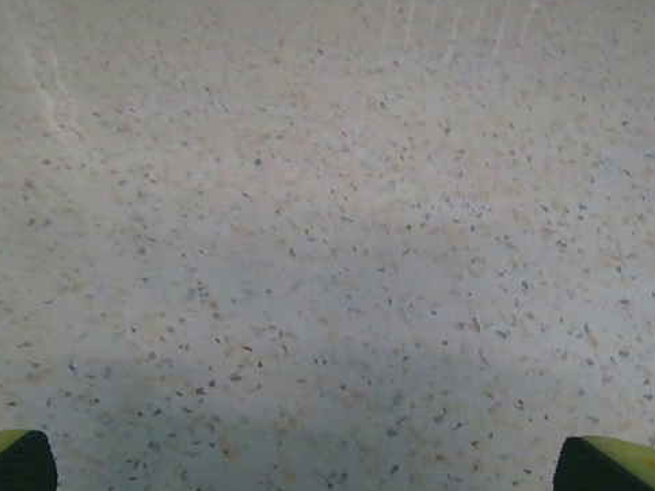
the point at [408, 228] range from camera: 223 mm.
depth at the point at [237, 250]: 212 mm.
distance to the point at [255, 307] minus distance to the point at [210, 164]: -52 mm.
